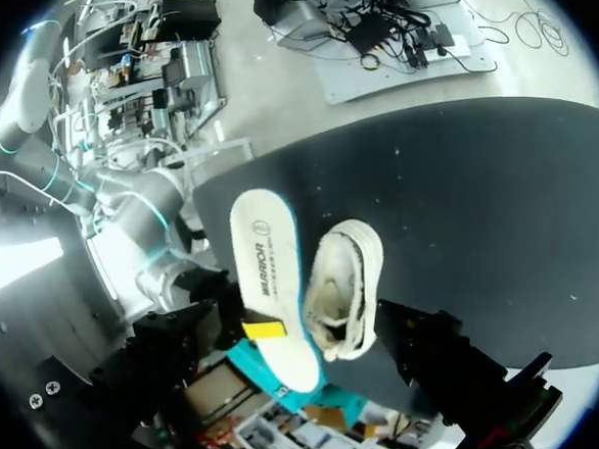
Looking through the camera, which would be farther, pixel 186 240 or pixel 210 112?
pixel 210 112

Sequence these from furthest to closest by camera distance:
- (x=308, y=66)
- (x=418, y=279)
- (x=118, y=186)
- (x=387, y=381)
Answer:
1. (x=308, y=66)
2. (x=387, y=381)
3. (x=118, y=186)
4. (x=418, y=279)

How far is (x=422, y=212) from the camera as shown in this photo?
0.210 meters

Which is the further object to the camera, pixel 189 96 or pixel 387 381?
pixel 189 96

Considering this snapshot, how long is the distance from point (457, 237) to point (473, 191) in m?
0.055

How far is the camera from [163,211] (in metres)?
0.313

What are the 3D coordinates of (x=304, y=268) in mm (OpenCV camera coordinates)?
(9, 83, 399)

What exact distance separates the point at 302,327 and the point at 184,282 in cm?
18.0

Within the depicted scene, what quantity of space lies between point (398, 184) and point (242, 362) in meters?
0.832

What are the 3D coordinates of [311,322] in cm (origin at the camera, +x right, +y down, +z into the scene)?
(1.8, 14.6, 29.7)

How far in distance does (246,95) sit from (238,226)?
153.8 cm

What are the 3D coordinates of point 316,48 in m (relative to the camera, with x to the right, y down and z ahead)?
(0.081, -0.854, 0.783)

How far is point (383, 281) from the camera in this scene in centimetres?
28.3

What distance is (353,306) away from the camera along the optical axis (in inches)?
9.37

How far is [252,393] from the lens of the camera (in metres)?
2.021

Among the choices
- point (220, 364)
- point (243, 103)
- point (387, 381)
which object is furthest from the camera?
point (220, 364)

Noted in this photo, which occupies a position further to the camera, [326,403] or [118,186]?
[326,403]

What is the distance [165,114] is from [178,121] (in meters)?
0.404

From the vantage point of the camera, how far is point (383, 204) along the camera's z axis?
0.791ft

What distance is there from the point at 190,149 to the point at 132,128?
177.3 centimetres

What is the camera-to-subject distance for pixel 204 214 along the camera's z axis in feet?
2.178

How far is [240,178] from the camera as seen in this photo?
43.0cm

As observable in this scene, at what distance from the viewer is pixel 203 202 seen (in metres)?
0.630
